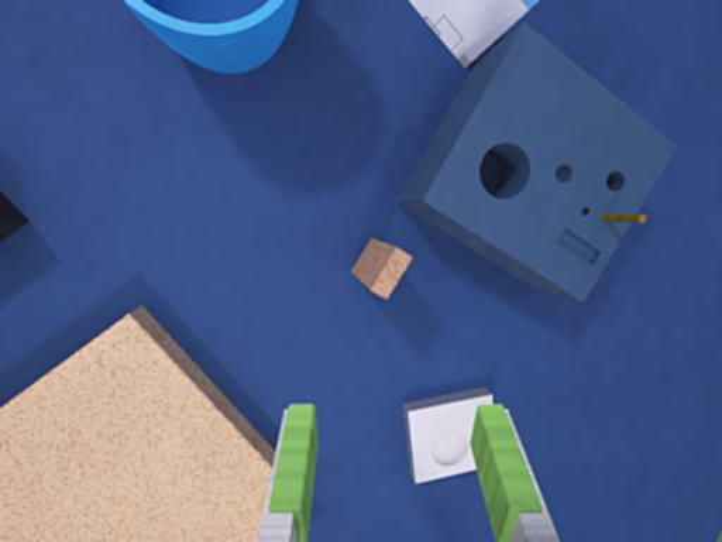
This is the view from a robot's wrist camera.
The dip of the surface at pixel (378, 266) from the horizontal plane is 89°.
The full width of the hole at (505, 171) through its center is 1.2 in.
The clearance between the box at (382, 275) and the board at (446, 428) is 3.7 in.
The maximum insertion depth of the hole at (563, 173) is 0.2 in.
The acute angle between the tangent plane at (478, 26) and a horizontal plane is 65°.
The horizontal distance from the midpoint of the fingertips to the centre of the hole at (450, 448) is 5.0 in.
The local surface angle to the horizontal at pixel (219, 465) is 0°.
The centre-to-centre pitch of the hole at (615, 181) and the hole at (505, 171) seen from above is 2.7 in.
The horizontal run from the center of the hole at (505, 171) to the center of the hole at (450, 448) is 7.3 in.
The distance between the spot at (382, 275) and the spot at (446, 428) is 5.5 in.
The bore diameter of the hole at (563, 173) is 0.4 in.
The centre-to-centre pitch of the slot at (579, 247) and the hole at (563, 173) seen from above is 1.7 in.
